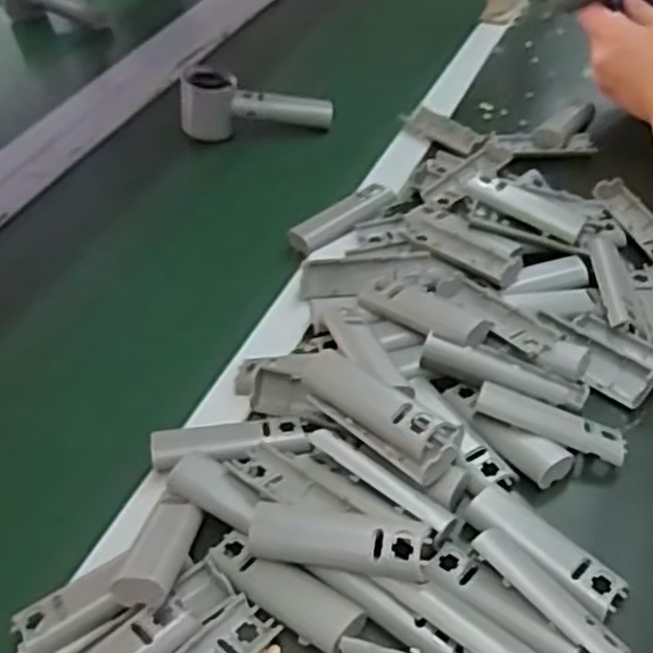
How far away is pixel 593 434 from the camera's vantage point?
0.509 metres

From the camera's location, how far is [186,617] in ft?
1.365

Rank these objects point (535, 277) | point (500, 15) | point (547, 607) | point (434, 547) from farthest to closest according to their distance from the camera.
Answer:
point (500, 15) > point (535, 277) > point (434, 547) > point (547, 607)

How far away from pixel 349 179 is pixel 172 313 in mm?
254

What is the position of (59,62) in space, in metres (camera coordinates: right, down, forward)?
(-0.406, -0.392, 1.305)

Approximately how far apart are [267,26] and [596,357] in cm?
82.7

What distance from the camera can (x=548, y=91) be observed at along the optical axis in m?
0.958

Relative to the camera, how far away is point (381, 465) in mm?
474

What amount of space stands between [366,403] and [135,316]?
28.8 centimetres

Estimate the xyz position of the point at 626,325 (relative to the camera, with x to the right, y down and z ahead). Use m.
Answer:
(0.234, 0.002, 0.599)

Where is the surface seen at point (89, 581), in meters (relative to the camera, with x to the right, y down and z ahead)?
(-0.139, 0.151, 0.440)

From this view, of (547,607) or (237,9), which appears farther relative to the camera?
(237,9)

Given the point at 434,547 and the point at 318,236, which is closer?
the point at 434,547

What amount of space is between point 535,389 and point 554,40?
27.60 inches

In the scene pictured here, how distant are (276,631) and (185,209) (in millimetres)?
505

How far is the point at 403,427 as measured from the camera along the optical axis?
0.482 meters

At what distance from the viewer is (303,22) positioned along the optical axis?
123.4 centimetres

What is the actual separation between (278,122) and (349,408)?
1.596 feet

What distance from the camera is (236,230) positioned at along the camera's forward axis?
790 millimetres

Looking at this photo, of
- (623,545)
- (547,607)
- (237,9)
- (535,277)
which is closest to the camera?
(547,607)

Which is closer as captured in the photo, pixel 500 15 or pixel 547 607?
pixel 547 607

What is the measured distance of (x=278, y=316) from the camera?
0.645 meters

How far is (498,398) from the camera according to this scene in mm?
526
